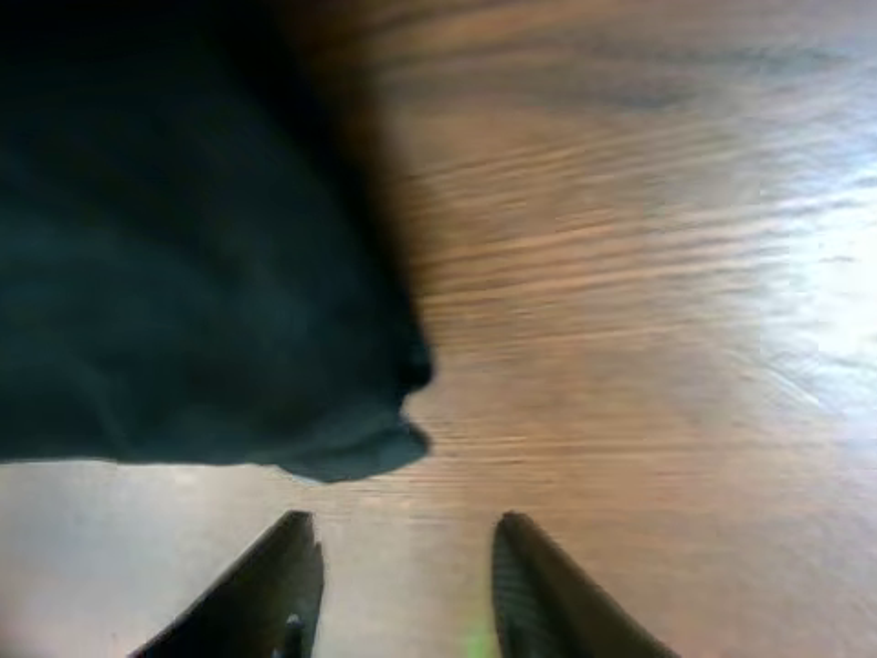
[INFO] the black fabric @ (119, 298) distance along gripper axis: 5 cm
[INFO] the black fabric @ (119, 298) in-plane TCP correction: 6 cm to the left and 2 cm up
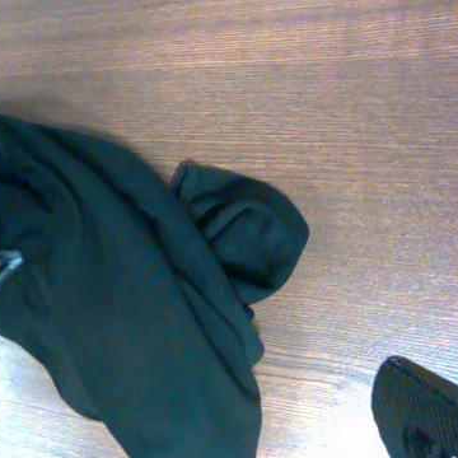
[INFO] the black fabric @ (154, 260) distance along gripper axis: 24 cm
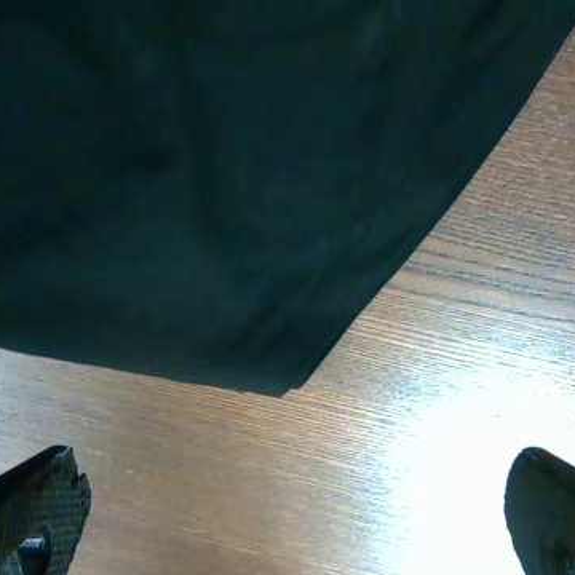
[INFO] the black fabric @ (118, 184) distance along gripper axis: 16 cm
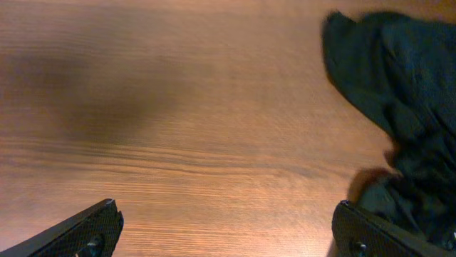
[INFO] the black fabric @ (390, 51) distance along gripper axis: 31 cm
